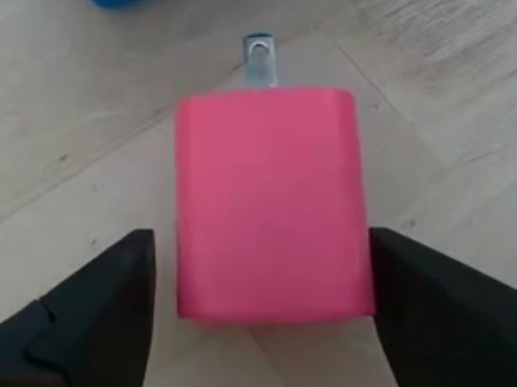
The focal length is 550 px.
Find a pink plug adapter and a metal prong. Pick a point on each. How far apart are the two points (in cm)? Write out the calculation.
Pink plug adapter: pixel (275, 263), depth: about 8.4 cm
Metal prong: pixel (260, 48), depth: about 13.2 cm
Offset in the image plane: about 4.2 cm
Depth offset = 13.2 - 8.4 = 4.8 cm
Total distance = sqrt(offset in the image plane^2 + depth offset^2) = sqrt(4.2^2 + 4.8^2) = 6.4 cm
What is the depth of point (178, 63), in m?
0.13
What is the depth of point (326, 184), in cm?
8.7
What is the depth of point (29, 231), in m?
0.12
